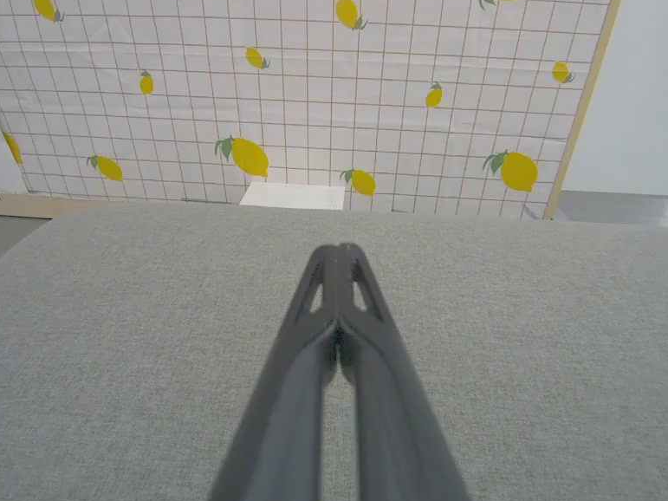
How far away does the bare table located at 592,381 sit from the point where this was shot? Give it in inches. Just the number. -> 10.6
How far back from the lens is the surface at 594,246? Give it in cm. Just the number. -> 40.5
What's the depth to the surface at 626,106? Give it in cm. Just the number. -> 101.2
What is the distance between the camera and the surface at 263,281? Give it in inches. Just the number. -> 13.5
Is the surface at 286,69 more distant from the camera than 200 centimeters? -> no
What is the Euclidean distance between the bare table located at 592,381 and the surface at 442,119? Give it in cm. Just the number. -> 70.3
